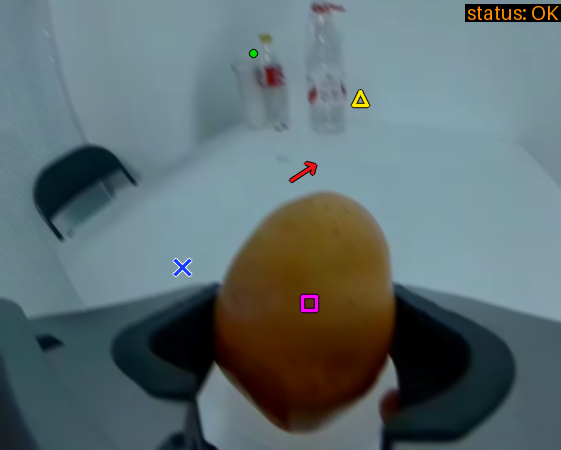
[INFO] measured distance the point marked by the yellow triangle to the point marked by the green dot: 33 cm
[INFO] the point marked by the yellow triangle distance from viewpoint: 44 cm
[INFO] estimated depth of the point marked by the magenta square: 6 cm
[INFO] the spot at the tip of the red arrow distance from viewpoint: 36 cm
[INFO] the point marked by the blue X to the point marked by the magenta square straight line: 22 cm
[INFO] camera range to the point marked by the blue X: 25 cm
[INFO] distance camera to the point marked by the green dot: 47 cm
